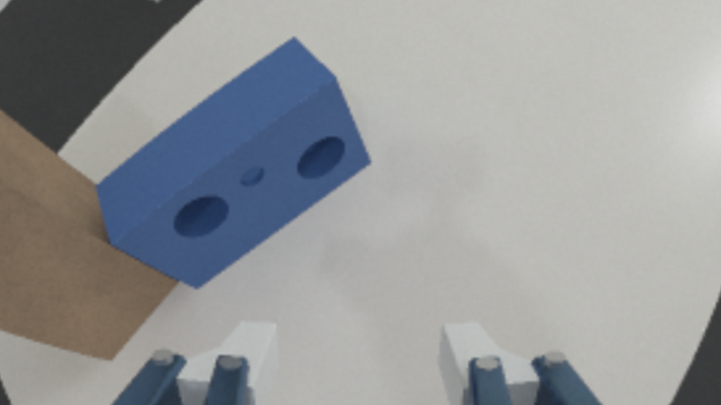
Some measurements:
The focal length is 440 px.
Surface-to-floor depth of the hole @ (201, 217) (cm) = 2.5
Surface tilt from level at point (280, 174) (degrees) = 90
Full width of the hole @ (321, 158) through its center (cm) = 3.2
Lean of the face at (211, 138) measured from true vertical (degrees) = 90
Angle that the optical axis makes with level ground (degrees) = 61
